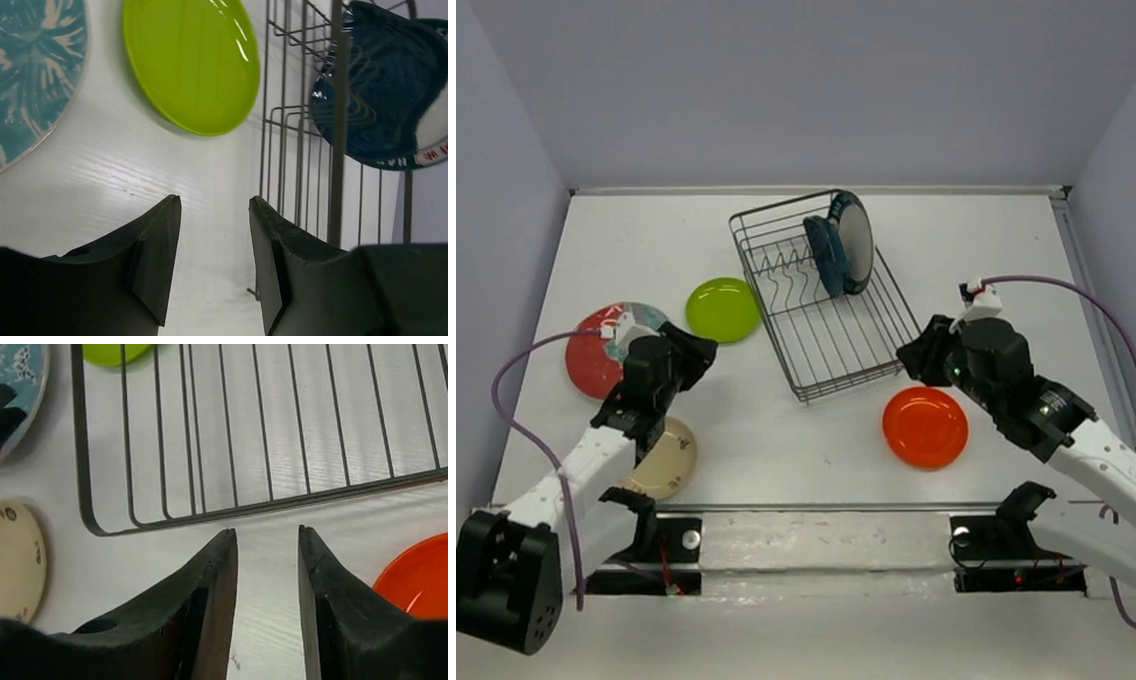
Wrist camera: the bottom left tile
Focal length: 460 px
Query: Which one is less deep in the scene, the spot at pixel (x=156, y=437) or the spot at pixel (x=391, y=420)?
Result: the spot at pixel (x=391, y=420)
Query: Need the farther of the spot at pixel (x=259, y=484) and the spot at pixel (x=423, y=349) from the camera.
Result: the spot at pixel (x=259, y=484)
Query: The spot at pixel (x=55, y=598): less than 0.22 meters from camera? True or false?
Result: false
